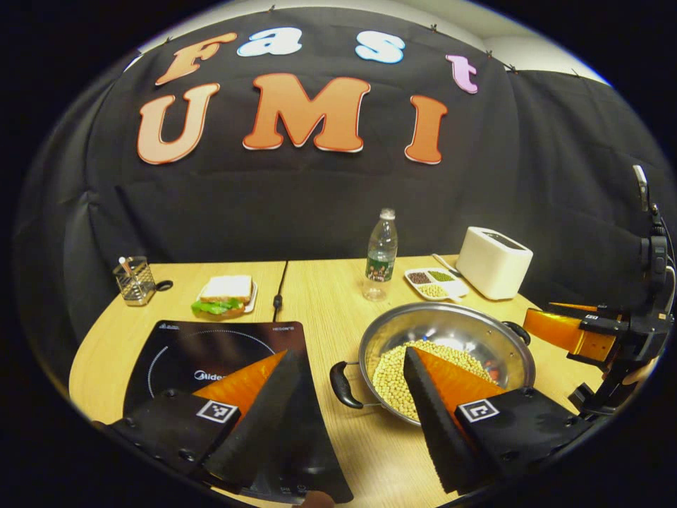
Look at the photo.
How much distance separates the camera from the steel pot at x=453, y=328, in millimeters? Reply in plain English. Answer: The estimated depth of the steel pot at x=453, y=328 from the camera is 343 mm.
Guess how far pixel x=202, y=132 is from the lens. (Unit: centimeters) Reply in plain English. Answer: The estimated depth of pixel x=202, y=132 from the camera is 51.3 cm.
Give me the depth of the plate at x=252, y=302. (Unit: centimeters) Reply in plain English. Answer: From where the picture was taken, the plate at x=252, y=302 is about 45.0 cm away.
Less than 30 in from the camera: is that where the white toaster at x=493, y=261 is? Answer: yes
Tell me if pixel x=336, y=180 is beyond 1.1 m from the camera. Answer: no
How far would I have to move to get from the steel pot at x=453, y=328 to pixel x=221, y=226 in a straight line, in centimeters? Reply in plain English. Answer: From the steel pot at x=453, y=328 to pixel x=221, y=226 it is 69.2 cm.
